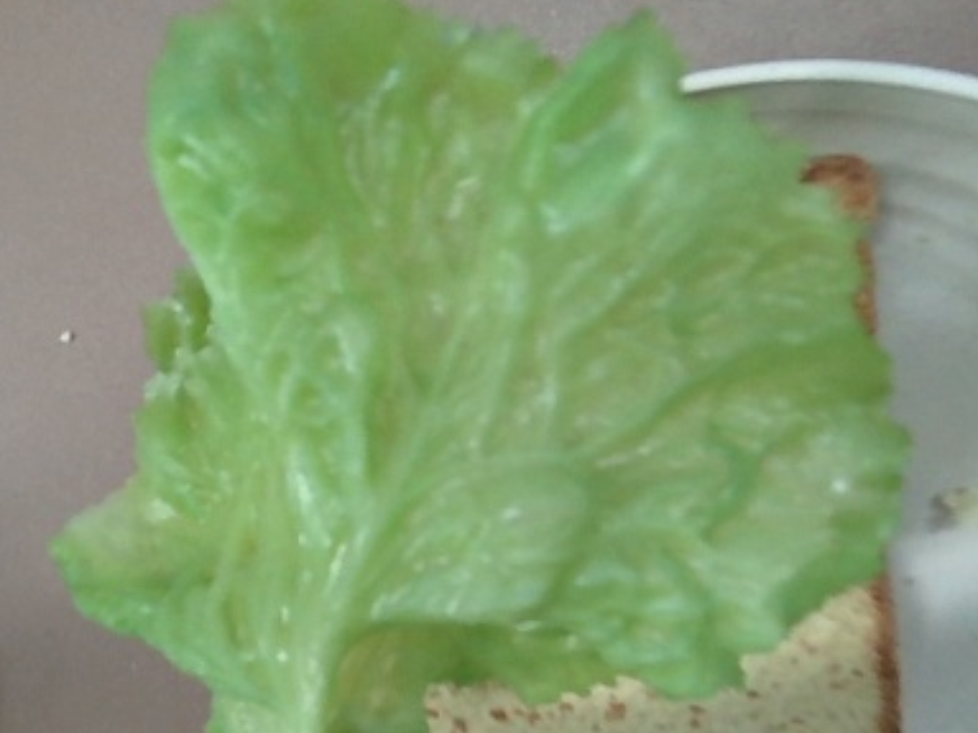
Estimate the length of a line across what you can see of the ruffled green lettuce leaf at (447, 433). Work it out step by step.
Actual span ≈ 10.9 cm
Opposite edges: (157, 372), (894, 528)
Apparent span = sqrt((894 - 157)^2 + (528 - 372)^2) = 753 px
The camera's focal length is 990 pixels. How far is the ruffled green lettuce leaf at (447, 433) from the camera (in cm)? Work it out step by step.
Depth = focal length * actual span / apparent span = 990 * 10.9 / 753 = 14.3 cm
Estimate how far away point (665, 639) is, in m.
0.143
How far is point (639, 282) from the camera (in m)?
0.133
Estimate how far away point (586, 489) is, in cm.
13.8
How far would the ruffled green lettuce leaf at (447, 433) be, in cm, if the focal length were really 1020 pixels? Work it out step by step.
Depth = focal length * actual span / apparent span = 1020 * 10.9 / 753 = 14.8 cm
